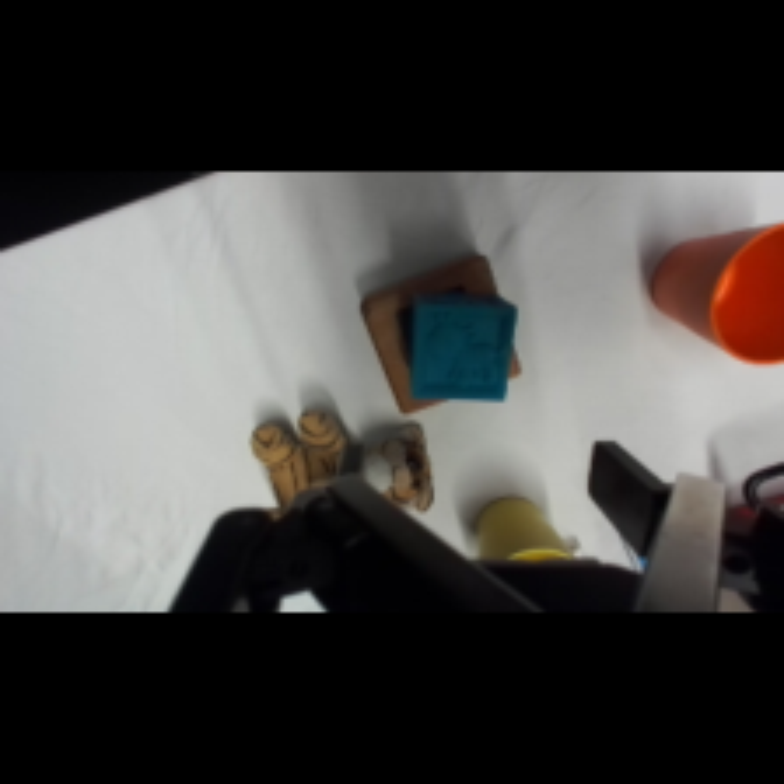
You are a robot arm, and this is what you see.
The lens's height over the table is 31.4 centimeters.
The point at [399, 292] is 3.6 centimeters above the table.
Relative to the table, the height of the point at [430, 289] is 3.6 centimeters.
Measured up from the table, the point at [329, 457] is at 2.9 centimeters.
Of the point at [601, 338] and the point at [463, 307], the point at [601, 338] is lower.
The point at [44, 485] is 0.0 centimeters above the table.
